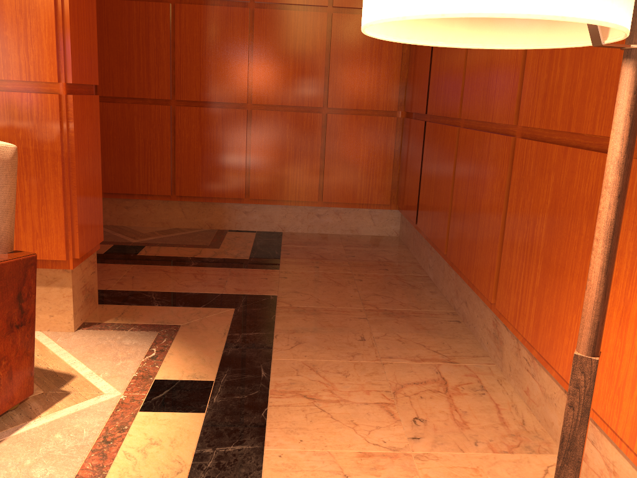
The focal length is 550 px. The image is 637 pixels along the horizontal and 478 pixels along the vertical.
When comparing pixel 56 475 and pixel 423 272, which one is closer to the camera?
pixel 56 475

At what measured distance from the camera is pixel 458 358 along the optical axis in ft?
8.50

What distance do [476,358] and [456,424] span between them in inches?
23.8

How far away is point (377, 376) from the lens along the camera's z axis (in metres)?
2.38

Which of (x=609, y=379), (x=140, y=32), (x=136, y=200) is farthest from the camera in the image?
(x=136, y=200)

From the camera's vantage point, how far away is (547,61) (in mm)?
2042

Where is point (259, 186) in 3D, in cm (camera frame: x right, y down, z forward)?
(-50, -26, 472)

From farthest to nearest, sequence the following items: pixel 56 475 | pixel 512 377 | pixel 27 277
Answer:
pixel 512 377 → pixel 27 277 → pixel 56 475

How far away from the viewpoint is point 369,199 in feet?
15.7

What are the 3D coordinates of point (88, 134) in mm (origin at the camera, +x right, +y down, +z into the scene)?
(-1101, -396, 2639)

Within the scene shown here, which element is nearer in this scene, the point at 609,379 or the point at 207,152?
the point at 609,379

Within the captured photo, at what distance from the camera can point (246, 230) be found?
4845 millimetres

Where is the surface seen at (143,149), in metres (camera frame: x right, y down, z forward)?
(-1.46, -0.57, 4.61)

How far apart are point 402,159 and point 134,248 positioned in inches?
89.1

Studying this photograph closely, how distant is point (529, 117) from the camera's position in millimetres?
2184

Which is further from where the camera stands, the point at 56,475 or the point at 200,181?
the point at 200,181

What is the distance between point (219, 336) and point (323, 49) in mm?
2710

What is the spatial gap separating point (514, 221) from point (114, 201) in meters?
3.55

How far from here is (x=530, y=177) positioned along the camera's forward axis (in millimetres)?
2146

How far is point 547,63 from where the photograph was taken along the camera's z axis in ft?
6.70

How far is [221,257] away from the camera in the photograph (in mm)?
4006

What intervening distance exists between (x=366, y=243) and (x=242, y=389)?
2529 millimetres

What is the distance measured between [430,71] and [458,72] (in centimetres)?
85
